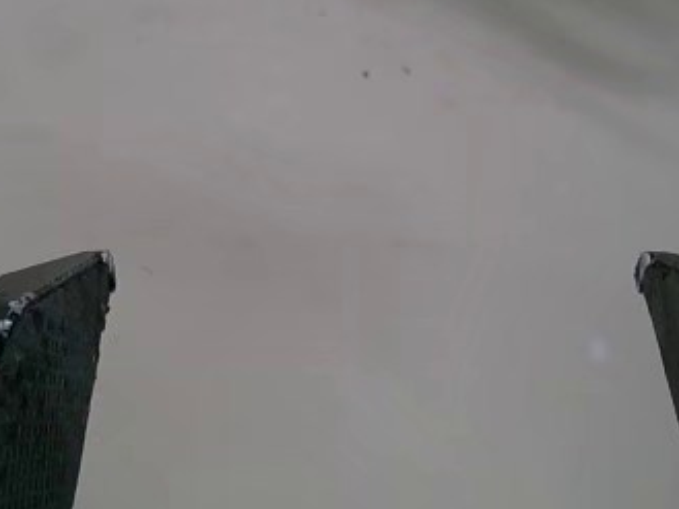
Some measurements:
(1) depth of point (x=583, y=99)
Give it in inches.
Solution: Roughly 9.0 inches.
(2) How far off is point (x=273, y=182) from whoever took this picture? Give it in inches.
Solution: Roughly 7.1 inches.
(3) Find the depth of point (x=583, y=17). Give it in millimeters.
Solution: Roughly 249 millimeters.
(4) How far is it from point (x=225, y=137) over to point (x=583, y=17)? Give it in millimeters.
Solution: Roughly 129 millimeters.
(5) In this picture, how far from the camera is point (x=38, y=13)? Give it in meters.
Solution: Roughly 0.185 meters.
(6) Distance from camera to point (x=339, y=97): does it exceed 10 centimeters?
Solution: Yes.
